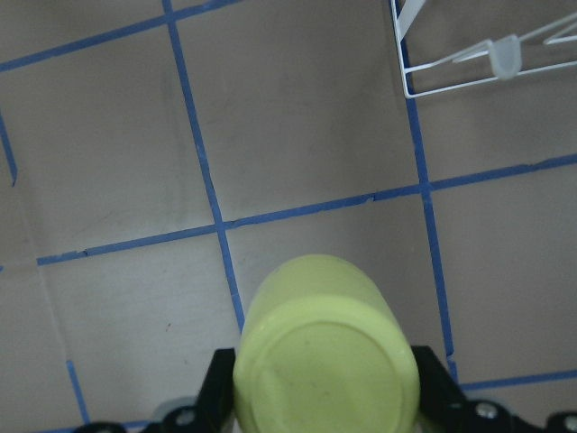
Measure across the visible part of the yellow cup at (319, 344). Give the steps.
True size ≈ 5.4 cm
Edges: (241, 344), (407, 344)
Apparent size = 407 - 241 = 166 px
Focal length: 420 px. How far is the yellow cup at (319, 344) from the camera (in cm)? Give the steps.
Depth = focal length × true size / apparent size = 420 × 5.4 / 166 = 13.7 cm
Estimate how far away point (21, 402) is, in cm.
58.2
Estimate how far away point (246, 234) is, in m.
0.496
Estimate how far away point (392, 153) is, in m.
0.457
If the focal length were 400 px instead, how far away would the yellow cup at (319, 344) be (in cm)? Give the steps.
Depth = focal length × true size / apparent size = 400 × 5.4 / 166 = 13.0 cm
